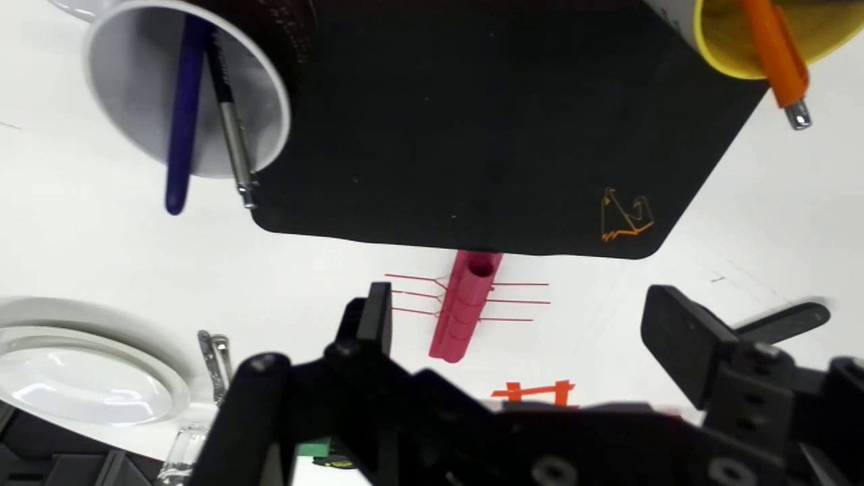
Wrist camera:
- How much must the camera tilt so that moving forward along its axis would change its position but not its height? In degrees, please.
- 45 deg
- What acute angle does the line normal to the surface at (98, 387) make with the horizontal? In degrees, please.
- 89 deg
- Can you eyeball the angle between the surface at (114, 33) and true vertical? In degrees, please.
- 7 deg
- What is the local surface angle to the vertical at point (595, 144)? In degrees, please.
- 89 deg
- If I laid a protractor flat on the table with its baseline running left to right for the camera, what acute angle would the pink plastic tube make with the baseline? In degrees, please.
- 79 deg
